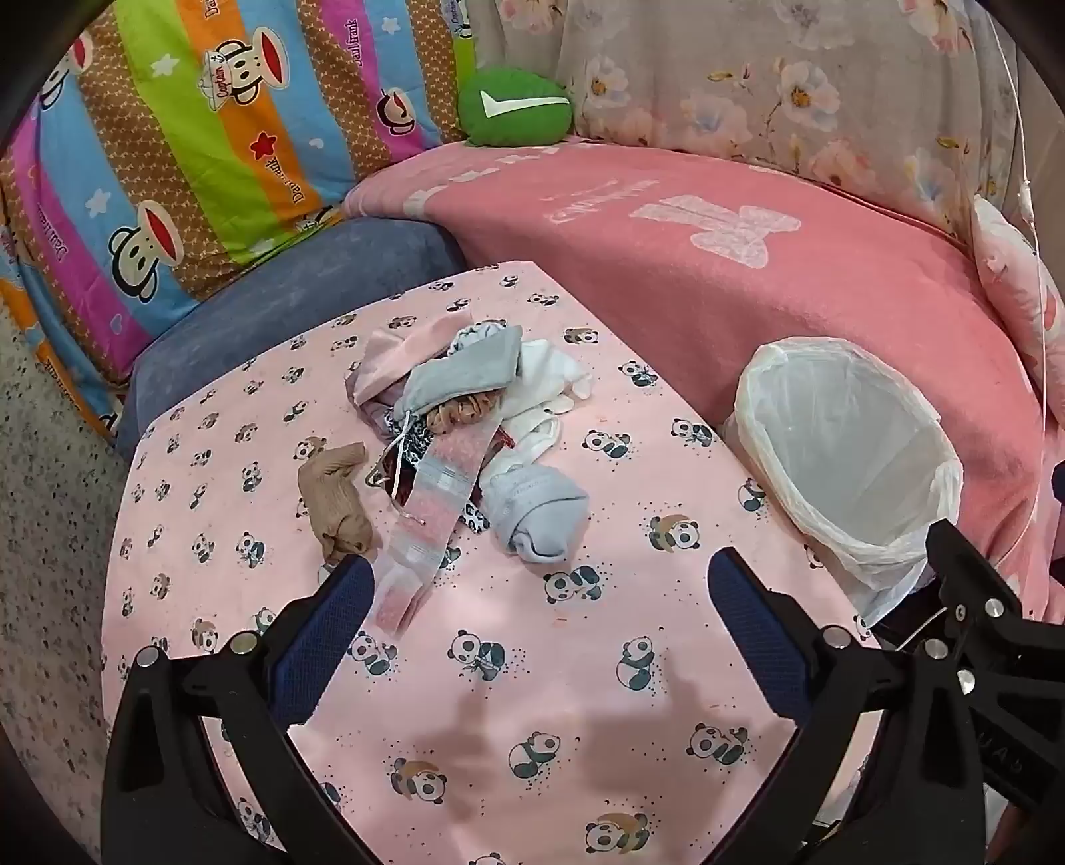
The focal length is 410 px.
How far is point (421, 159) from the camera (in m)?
0.92
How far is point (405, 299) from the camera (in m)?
0.50
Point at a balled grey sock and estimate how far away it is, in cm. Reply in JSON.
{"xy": [540, 510], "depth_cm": 23.8}
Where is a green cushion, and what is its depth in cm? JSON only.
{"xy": [516, 107], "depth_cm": 93.5}
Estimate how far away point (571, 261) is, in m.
0.55
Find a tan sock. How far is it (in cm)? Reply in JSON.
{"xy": [337, 500], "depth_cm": 26.6}
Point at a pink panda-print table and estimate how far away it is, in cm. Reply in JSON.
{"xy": [533, 666], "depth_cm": 21.3}
